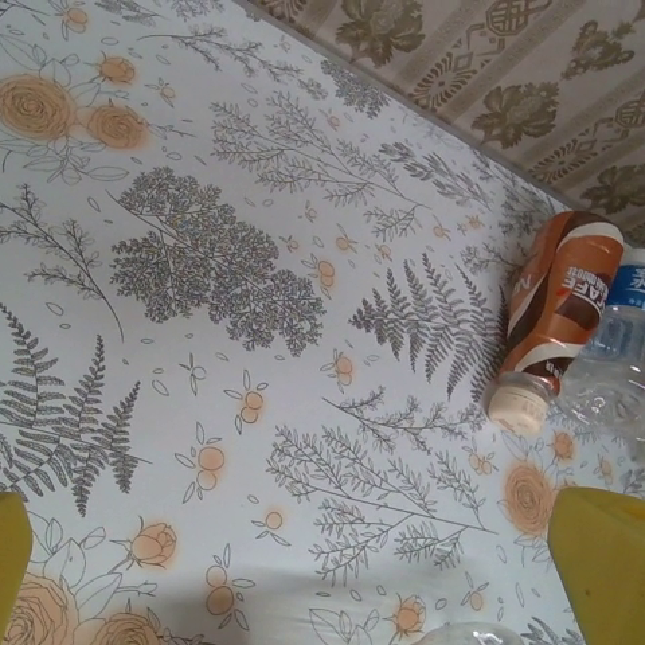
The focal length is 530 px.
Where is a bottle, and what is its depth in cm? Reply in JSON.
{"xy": [577, 249], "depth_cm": 34.6}
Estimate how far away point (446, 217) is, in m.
0.385
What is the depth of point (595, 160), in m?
0.465
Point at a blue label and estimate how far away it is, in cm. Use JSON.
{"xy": [642, 288], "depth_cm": 36.8}
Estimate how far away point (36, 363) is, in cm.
22.7
